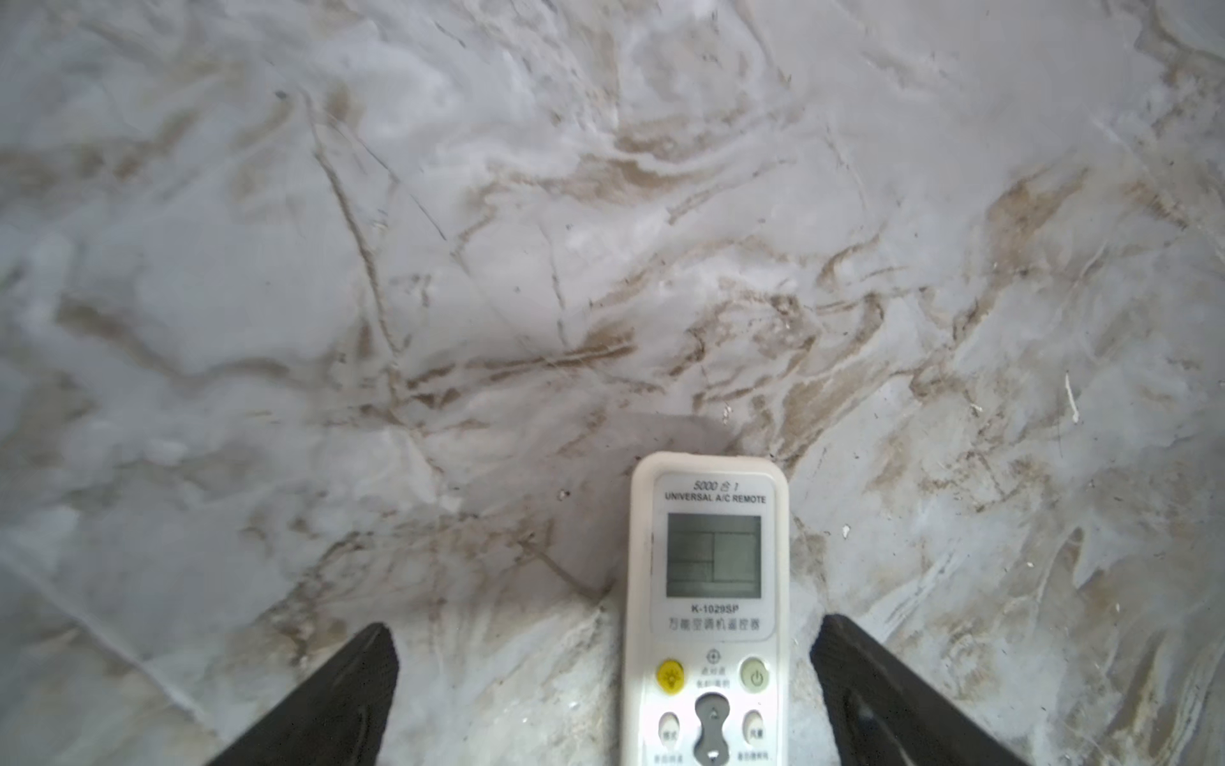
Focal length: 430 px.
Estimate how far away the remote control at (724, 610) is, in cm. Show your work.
Physical size ≈ 4.9 cm
Edge pixels: (626, 608), (786, 612)
Apparent size = √((786 − 626)² + (612 − 608)²) = 160 px
Depth = focal length × physical size ÷ apparent size = 430 × 4.9 ÷ 160 = 13.2 cm
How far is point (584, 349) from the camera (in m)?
0.15
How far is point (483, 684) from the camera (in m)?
0.14
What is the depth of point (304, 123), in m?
0.15
